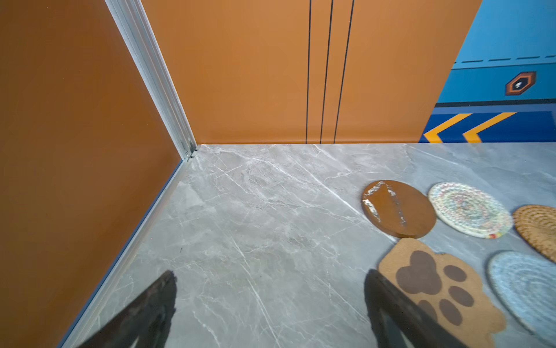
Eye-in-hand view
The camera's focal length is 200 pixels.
how far left-right is the paw coaster at pixel [436, 289] relative to the hand
[inches] Right: 8.3 inches
